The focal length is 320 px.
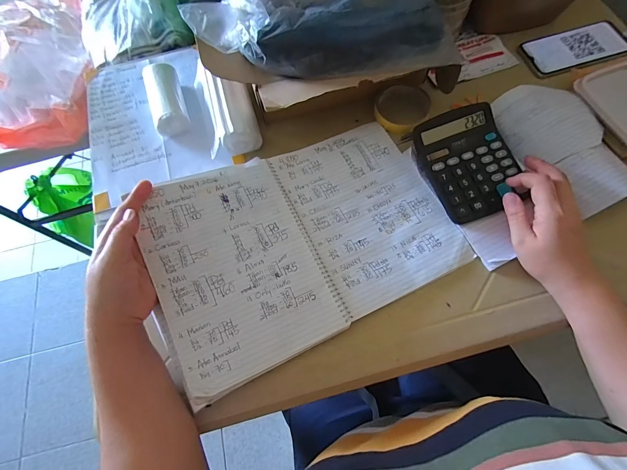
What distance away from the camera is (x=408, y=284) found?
0.388 m

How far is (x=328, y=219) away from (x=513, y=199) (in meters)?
0.224

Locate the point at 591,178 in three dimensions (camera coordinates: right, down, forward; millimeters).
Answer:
(342, -70, 390)

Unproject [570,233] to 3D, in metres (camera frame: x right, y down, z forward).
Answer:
(0.279, -0.002, 0.344)

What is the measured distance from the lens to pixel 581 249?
34.8 centimetres

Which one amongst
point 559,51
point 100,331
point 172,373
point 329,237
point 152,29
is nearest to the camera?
point 100,331

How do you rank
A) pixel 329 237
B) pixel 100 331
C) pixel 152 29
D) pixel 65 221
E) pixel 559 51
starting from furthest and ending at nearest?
pixel 65 221 > pixel 152 29 > pixel 559 51 > pixel 329 237 > pixel 100 331

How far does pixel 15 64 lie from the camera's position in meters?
0.571

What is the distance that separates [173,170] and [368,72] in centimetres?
30.2

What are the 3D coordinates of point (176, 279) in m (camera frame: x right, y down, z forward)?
(-0.159, 0.051, 0.368)

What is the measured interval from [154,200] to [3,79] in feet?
1.232

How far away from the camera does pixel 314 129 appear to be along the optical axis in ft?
1.592

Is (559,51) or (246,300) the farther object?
(559,51)

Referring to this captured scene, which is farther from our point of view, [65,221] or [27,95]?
[65,221]

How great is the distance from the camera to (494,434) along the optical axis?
0.238 meters

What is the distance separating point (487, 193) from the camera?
16.20 inches

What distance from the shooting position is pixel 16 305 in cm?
111.6

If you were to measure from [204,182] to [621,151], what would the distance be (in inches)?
21.69

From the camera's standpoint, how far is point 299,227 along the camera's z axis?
0.409 meters

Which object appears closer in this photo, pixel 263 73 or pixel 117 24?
pixel 263 73

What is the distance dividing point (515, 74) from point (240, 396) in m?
0.602

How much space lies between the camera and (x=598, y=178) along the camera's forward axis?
15.26 inches

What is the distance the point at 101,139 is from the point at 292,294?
1.271 feet
